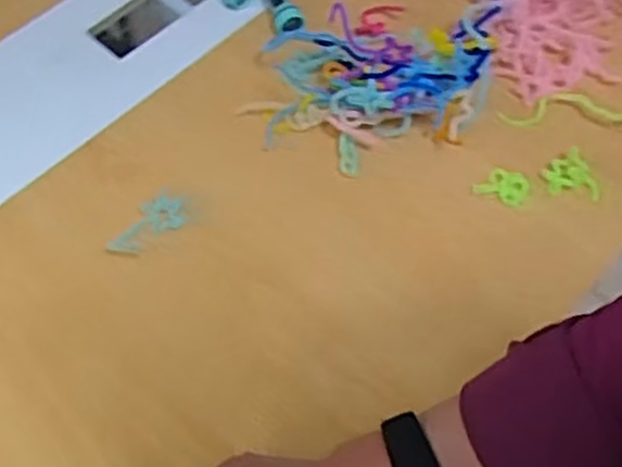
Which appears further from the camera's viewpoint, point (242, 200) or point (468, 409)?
point (242, 200)

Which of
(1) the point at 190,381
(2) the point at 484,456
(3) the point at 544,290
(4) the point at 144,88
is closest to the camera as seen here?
(2) the point at 484,456

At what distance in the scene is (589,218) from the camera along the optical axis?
859 millimetres

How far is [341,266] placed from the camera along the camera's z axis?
0.812 m

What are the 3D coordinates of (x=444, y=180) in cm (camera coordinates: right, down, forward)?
(14.3, -5.8, 87.2)

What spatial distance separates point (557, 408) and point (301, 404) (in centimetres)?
34.1

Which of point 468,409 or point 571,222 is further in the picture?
point 571,222

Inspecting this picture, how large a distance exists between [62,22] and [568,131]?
1.987 feet

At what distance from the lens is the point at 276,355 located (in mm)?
765

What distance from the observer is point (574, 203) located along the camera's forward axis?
86.4 cm

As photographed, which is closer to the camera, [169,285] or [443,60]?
[169,285]

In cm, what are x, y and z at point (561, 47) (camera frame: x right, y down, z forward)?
(30.0, -22.5, 97.6)

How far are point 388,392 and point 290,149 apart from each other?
0.947 ft

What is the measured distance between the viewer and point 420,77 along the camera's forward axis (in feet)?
2.773

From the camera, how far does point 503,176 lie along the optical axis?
2.869 feet

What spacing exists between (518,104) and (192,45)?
40.2 cm

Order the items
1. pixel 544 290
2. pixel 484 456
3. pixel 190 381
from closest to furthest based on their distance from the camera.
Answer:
pixel 484 456 → pixel 190 381 → pixel 544 290

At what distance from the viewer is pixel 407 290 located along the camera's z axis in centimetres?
81.3

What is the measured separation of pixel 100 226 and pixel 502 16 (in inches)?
21.49

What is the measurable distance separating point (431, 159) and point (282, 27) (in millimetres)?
244

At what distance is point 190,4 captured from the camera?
1004mm

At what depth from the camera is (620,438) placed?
43.0 cm

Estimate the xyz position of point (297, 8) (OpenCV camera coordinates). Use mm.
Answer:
(-16, -279, 965)
